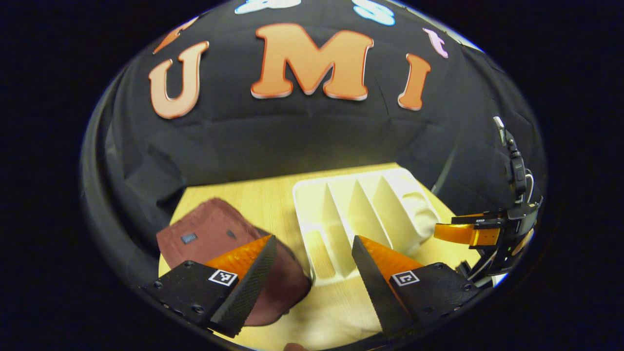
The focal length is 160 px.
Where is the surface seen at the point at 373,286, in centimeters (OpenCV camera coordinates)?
(4.4, 8.6, 7.8)

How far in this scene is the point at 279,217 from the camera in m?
0.46

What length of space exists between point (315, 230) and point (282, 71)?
0.48m

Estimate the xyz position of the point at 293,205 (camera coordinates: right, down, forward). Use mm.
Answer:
(-55, 99, 502)

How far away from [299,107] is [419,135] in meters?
0.53

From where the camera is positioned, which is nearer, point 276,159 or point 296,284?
point 296,284

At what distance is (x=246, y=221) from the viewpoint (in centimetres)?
34.5

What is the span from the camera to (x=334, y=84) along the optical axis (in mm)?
329

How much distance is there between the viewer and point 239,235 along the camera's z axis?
0.33 meters

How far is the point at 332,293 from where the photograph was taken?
262mm

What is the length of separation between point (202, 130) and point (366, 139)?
541 mm

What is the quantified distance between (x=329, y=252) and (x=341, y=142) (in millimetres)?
385

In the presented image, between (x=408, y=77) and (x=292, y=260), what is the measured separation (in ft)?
2.21

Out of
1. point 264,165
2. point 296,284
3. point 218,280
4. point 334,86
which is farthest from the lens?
point 264,165

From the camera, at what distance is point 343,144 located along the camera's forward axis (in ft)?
1.66

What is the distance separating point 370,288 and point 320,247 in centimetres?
30.6

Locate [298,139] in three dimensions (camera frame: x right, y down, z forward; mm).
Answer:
(-38, -138, 462)

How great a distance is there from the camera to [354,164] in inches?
24.09

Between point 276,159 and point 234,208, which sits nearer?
point 234,208

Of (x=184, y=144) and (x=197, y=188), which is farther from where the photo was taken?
(x=197, y=188)

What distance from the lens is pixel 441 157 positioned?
2.391ft

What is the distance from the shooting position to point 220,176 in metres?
0.53

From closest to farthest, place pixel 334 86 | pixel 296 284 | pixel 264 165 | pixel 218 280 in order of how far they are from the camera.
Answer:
pixel 218 280, pixel 296 284, pixel 334 86, pixel 264 165
